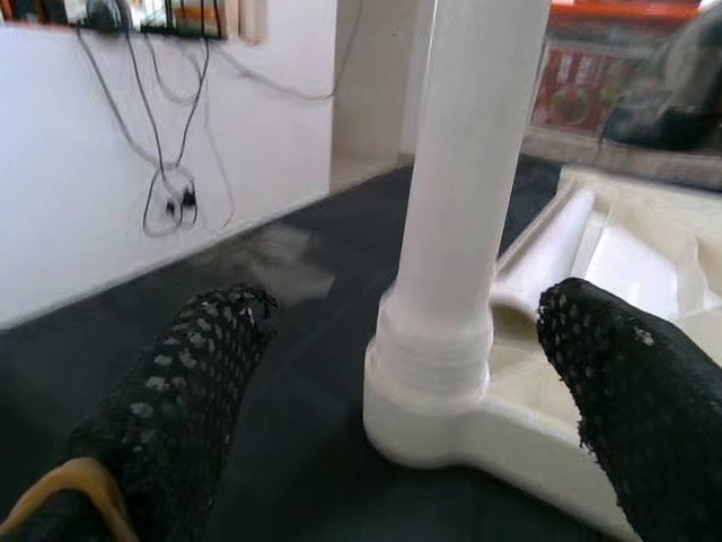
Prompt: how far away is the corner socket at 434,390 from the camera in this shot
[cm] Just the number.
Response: 15

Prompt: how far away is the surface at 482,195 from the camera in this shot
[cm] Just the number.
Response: 13

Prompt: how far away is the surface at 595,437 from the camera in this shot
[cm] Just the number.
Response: 8

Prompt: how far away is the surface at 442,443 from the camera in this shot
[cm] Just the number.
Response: 16

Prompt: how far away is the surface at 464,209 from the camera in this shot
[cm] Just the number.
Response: 13

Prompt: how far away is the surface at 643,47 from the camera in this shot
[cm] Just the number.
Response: 89

